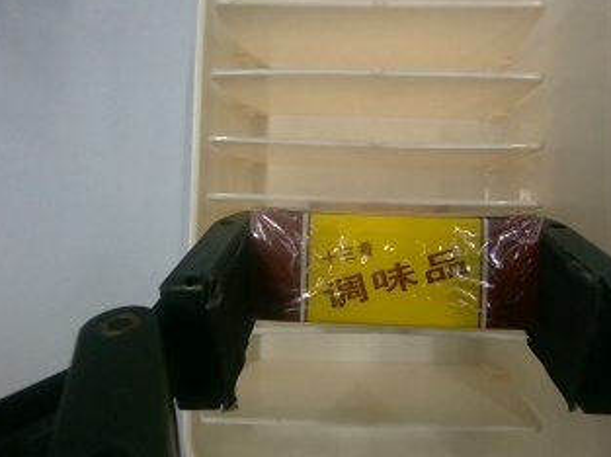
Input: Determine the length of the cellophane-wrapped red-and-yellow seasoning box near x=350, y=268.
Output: about 5.5 cm
